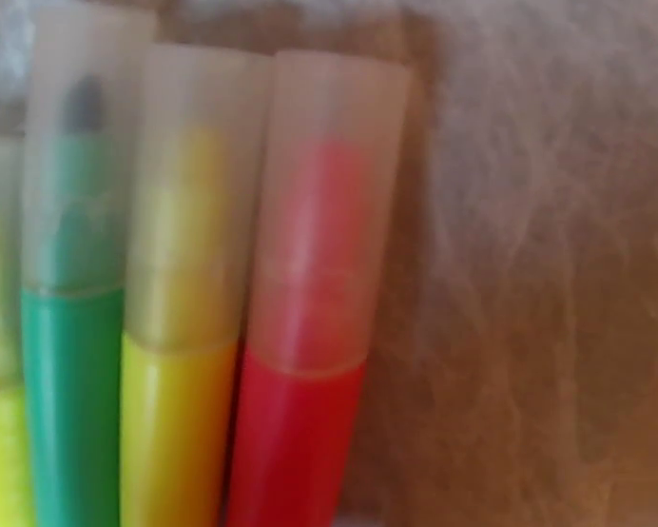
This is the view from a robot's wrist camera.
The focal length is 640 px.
The straight-line distance between the pink pen at x=290, y=459 and the surface at x=29, y=249 is 43 millimeters.
The vector from the surface at x=346, y=267 to the surface at x=551, y=288 has a length of 29 millimeters.
The estimated depth of the pink pen at x=290, y=459 from the camera is 76 millimeters.
The Euclidean distance from the surface at x=109, y=180 to the surface at x=61, y=194 measures 6 millimeters.
